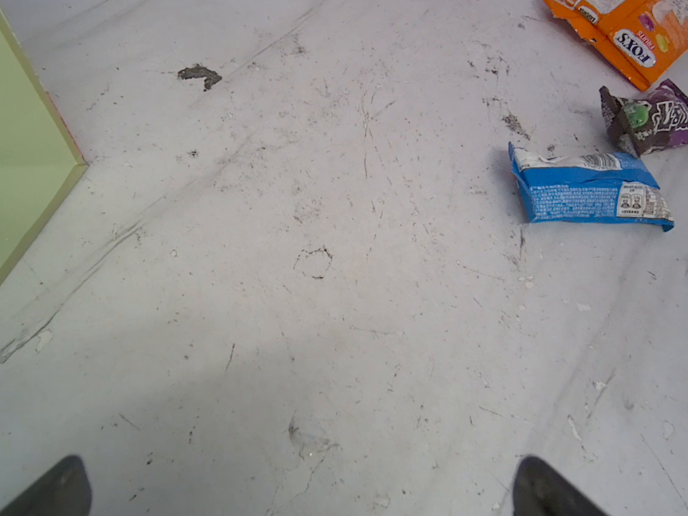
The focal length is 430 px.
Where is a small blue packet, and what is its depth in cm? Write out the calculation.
Position in the image: (596, 187)
Opposite edges: (589, 221), (593, 154)
Apparent size = √((593 - 589)² + (221 - 154)²) = 67 px
Physical size ≈ 4.9 cm
Distance = focal length · physical size / apparent size = 430 · 4.9 / 67 = 31.4 cm
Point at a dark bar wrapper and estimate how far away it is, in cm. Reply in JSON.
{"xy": [651, 123], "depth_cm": 32.4}
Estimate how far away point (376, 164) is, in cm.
30.6
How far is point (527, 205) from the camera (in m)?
0.30
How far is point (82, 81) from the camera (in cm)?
30.5
